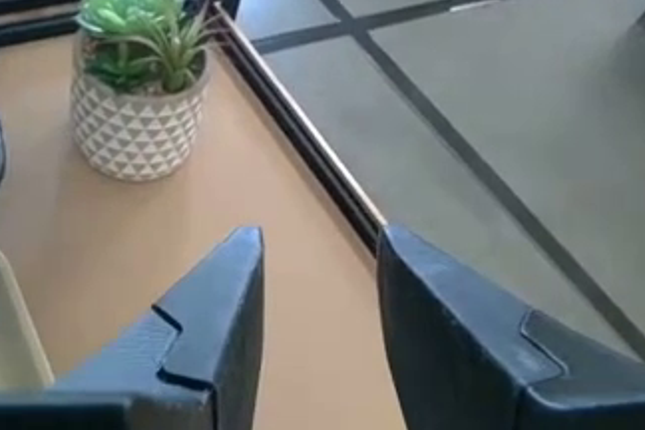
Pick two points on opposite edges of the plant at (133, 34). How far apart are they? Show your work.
Physical span ≈ 10.7 cm
Edges: (90, 34), (206, 34)
Span in the image = 206 - 90 = 116 px
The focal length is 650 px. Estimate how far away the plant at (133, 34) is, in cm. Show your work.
Distance from the camera = focal length × physical span / span in the image = 650 × 10.7 / 116 = 60.0 cm
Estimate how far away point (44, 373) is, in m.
0.527
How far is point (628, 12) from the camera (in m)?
3.216
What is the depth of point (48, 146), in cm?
70.9
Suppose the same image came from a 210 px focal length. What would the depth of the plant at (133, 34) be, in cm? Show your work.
Distance from the camera = focal length × physical span / span in the image = 210 × 10.7 / 116 = 19.4 cm
